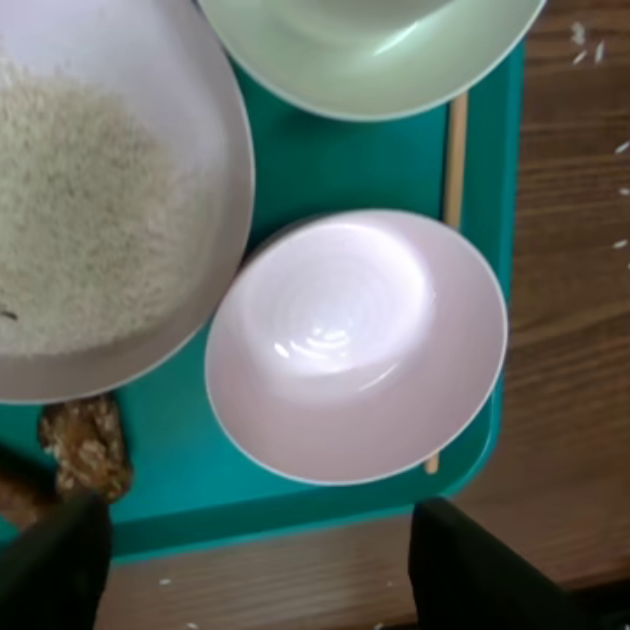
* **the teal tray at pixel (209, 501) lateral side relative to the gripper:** left
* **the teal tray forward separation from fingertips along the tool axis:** 6.1 inches
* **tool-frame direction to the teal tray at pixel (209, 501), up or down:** down
